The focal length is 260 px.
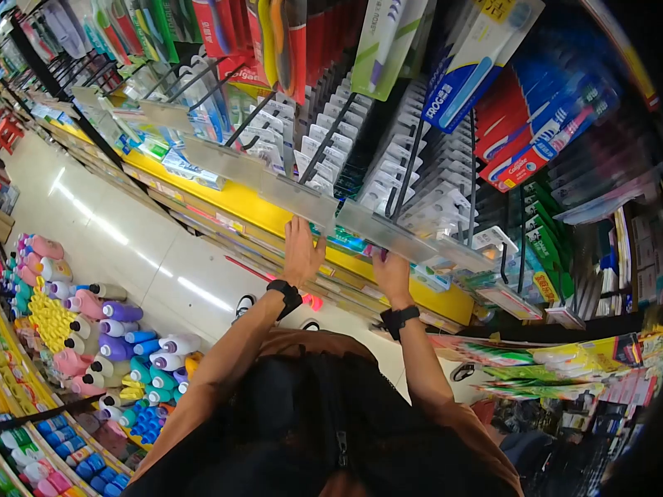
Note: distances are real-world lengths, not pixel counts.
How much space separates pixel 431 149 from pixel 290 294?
36.5cm

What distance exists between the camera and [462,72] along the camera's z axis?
178 mm

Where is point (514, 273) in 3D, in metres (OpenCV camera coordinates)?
(0.368, 0.050, 0.410)

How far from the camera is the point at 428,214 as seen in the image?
0.377 metres

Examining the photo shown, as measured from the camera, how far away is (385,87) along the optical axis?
0.211 metres

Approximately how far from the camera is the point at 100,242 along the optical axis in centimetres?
107.4

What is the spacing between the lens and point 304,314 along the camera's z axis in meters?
1.301

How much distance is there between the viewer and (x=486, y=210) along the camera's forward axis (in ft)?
1.669

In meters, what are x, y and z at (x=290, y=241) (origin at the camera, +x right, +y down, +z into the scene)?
(-0.085, -0.015, 0.523)

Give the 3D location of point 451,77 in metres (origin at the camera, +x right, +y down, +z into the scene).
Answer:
(0.126, -0.165, 0.190)

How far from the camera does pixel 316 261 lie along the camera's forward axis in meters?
0.492

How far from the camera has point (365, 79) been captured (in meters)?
0.208

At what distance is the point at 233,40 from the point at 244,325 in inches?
15.84

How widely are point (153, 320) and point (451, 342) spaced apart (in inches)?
57.86

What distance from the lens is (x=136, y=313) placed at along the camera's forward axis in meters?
1.076

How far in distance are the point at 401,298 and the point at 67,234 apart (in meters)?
2.017
